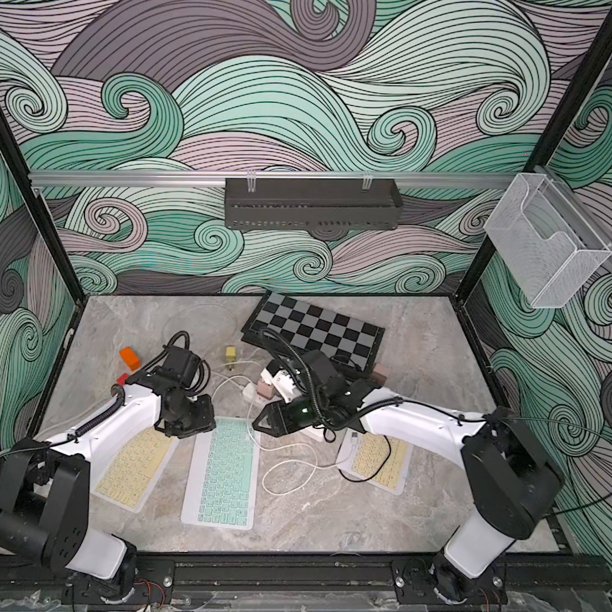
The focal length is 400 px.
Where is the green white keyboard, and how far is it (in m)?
(221, 491), 0.855 m
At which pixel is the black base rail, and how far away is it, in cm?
(534, 575), 77.7 cm
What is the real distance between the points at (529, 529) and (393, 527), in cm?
41.0
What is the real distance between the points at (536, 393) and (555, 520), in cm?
27.9
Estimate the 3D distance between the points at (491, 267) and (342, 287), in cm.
41.6
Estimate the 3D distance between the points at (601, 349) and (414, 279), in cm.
52.9
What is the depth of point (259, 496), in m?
0.85
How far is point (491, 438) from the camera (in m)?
0.51
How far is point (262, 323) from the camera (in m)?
1.12
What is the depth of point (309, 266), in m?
1.22
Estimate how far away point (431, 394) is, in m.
1.02
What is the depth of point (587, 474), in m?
0.82
